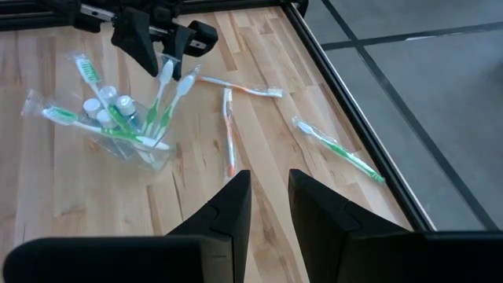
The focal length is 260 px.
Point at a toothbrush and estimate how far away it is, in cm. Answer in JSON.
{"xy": [310, 130], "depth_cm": 49.0}
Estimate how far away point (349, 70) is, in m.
1.82
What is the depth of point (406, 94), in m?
1.78
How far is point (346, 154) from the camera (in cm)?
47.1
